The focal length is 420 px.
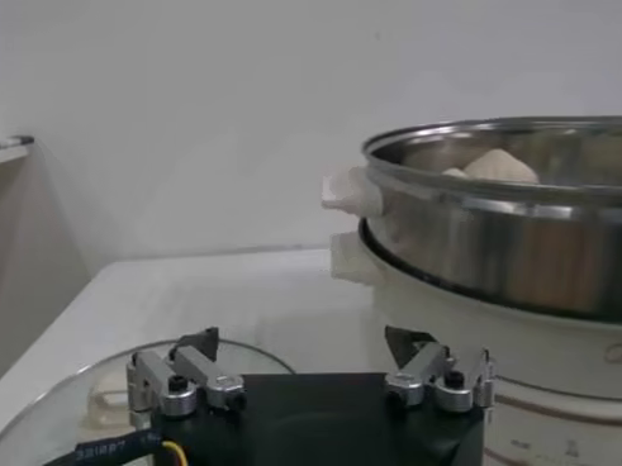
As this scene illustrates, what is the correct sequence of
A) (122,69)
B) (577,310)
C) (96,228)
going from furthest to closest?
(96,228) → (122,69) → (577,310)

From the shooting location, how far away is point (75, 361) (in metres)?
0.44

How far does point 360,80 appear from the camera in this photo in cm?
62.0

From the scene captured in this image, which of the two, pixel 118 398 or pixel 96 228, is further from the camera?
pixel 96 228

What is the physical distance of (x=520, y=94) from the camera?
0.64 metres

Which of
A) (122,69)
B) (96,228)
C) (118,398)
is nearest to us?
(118,398)

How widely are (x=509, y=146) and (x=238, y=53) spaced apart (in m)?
0.39

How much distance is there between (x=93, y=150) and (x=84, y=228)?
0.449ft

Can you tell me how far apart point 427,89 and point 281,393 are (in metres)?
0.57

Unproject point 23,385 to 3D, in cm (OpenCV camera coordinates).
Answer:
(-30.0, 15.9, 40.8)

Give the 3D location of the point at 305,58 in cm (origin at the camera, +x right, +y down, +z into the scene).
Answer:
(-0.8, -25.2, 60.4)

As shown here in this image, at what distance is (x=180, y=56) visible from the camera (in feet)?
1.94

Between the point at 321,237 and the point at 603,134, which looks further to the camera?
the point at 321,237

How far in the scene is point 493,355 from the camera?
26.9 cm

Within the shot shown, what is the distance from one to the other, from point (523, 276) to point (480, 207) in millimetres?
45

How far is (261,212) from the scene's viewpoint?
0.69 m

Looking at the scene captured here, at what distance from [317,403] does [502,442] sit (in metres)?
0.20

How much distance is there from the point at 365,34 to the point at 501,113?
0.779ft

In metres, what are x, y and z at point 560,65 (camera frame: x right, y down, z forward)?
(0.360, -0.243, 0.627)

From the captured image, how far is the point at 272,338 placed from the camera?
47.5 cm

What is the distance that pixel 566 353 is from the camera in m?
0.25

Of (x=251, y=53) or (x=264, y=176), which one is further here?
(x=264, y=176)

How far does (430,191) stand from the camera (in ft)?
0.85
